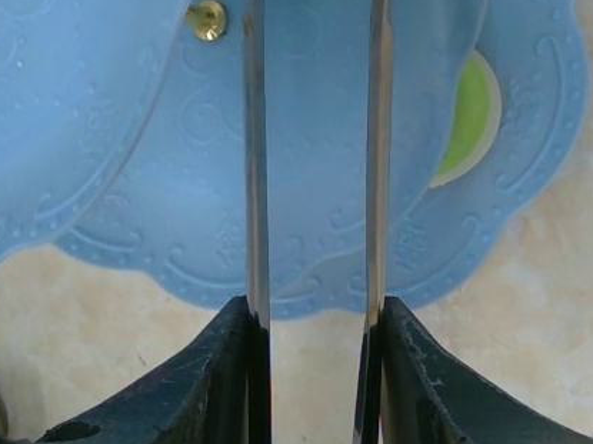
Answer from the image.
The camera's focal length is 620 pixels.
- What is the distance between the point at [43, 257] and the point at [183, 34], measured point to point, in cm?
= 23.6
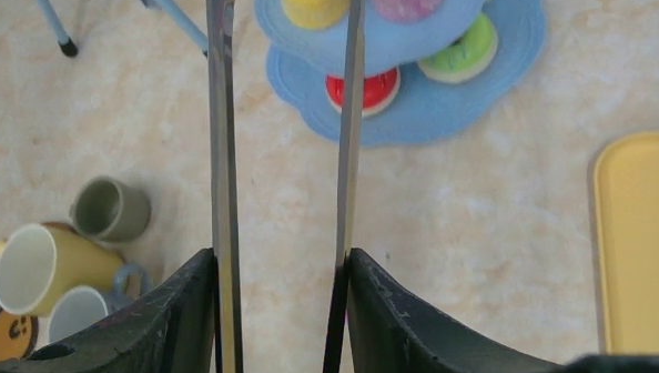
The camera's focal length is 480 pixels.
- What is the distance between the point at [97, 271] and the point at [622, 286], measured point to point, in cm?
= 43.9
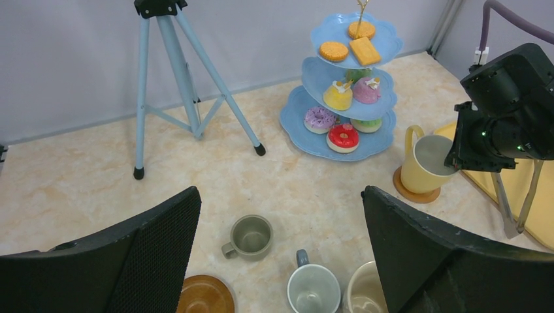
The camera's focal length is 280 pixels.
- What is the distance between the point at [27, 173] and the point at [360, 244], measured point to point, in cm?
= 66.6
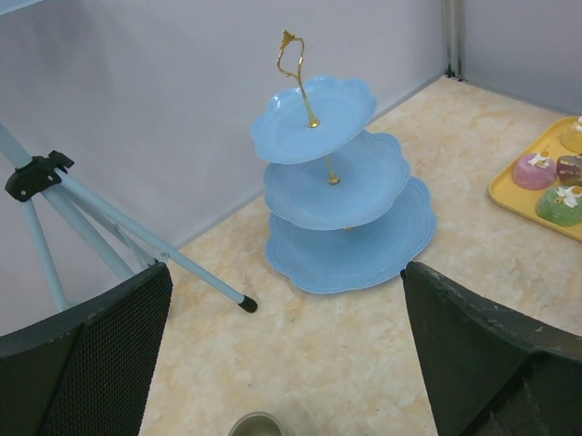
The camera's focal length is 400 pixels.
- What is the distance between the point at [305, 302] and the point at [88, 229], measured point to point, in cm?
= 29.8
